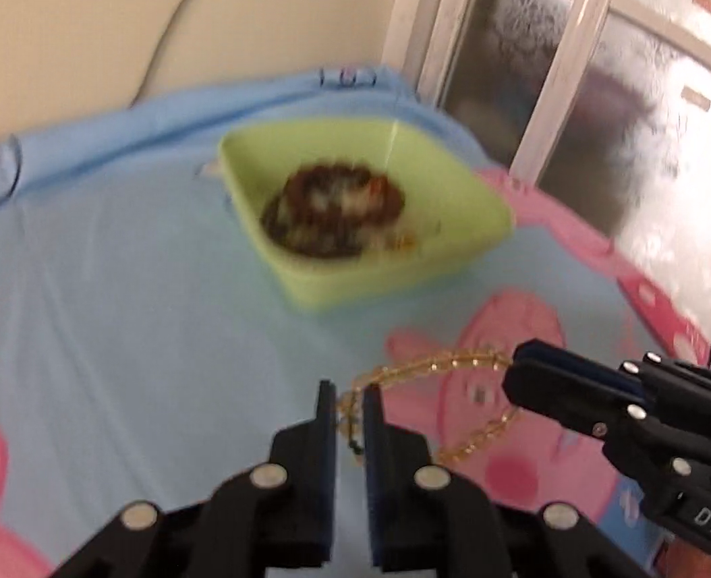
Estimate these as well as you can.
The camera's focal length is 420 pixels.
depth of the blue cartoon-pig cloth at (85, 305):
0.208 m
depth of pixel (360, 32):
0.491 m
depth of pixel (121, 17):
0.272 m
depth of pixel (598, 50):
0.367 m
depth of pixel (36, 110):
0.265 m
